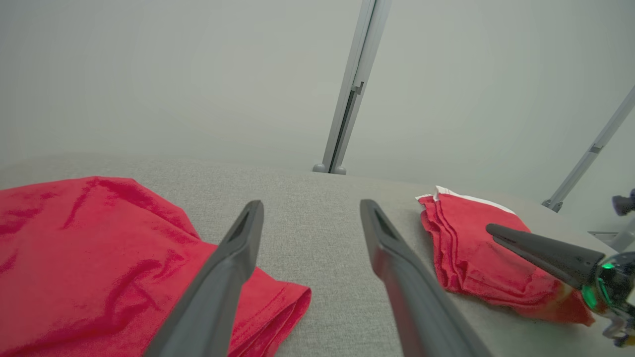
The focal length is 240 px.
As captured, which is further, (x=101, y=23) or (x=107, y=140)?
(x=107, y=140)

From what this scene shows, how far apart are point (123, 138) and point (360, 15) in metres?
0.70

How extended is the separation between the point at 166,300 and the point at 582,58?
1196 mm

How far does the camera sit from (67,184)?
0.608 ft

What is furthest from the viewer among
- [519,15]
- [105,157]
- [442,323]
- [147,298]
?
[519,15]

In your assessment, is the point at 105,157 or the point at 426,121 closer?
the point at 105,157

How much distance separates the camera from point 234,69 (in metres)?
0.61

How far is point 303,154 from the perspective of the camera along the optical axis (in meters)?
0.77

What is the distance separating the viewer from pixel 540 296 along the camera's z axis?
0.723ft

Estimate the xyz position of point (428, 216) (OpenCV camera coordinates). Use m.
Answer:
(0.141, 0.036, 0.310)

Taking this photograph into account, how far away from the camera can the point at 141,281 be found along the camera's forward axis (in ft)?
0.51

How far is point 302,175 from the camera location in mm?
427

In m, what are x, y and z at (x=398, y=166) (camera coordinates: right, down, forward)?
(0.280, -0.078, 0.846)

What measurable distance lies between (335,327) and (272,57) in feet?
2.03

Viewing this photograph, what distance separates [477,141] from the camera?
831 millimetres

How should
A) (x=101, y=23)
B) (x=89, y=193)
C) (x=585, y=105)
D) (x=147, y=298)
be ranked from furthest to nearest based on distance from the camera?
(x=585, y=105) > (x=101, y=23) > (x=89, y=193) > (x=147, y=298)

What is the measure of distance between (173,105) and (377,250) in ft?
2.34

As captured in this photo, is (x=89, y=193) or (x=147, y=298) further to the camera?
(x=89, y=193)

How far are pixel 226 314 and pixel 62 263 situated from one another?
15.2cm

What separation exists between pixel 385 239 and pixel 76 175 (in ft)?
1.31

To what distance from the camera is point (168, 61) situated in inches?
22.51

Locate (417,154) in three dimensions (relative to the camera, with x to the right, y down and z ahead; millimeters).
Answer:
(342, -118, 829)

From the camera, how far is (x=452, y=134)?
2.636 ft
